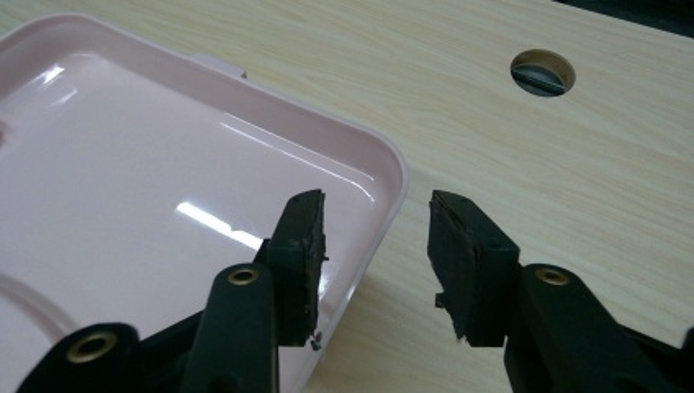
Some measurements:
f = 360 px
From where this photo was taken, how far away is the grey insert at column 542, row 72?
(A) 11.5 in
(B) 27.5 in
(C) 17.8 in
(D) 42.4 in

A

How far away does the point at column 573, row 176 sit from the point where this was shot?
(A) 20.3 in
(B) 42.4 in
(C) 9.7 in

C

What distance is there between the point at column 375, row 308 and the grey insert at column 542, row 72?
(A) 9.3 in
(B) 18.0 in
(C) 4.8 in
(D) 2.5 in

A

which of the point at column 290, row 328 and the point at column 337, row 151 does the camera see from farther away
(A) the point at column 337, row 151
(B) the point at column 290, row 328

A

